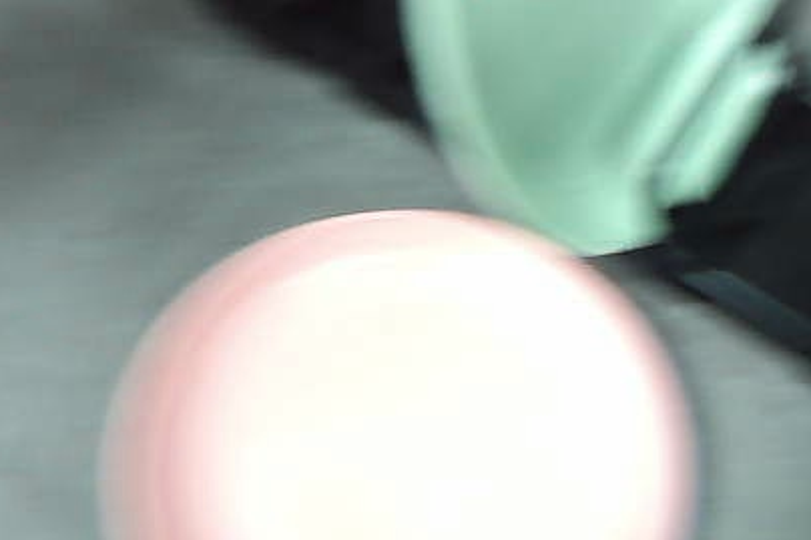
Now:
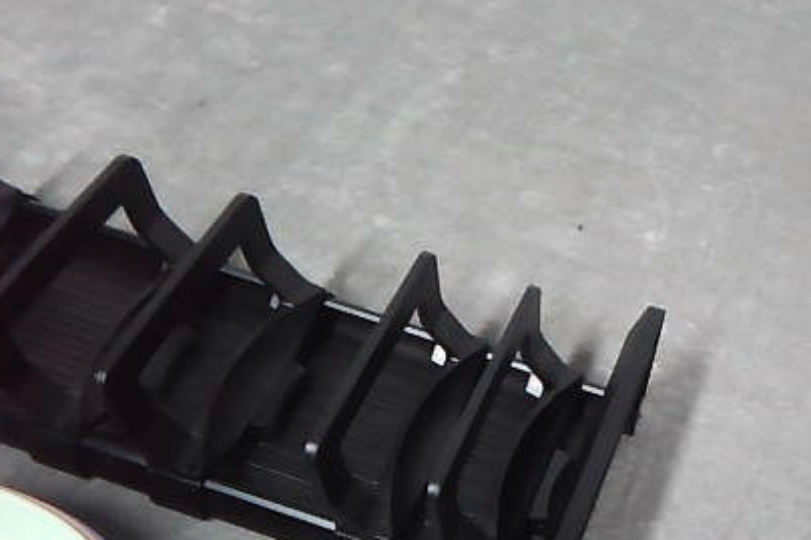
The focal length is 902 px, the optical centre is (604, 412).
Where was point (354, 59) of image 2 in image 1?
out of view
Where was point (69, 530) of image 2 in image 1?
[589, 298]
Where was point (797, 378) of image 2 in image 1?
out of view
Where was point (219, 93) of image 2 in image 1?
out of view
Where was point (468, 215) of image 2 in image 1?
out of view
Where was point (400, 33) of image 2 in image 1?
out of view
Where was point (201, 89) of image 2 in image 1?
out of view
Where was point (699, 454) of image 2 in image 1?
out of view
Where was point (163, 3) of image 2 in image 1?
out of view
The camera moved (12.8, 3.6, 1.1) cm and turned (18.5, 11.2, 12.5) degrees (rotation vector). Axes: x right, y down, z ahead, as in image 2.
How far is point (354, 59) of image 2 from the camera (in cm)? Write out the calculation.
In image 1: out of view, so can't triangulate
Depth ≈ 54.7 cm
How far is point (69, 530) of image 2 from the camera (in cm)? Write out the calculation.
In image 1: (589, 298)
Lens distortion: small
Corrected for the turn = (589, 298) rotated by (-18.5, -11.2, -12.5) degrees = (416, 618)
Shift in x = 416 − 69 = 347 px
Pixels from centre = 416 − 604 = -188 px
Depth = (focal length × move right − pixels from centre × move ahead) / shift = (902 × 12.8 − (-188) × 1.1) / 347 = (11545.6 − (-206.8)) / 347 = 11752.4 / 347 = 33.9 cm
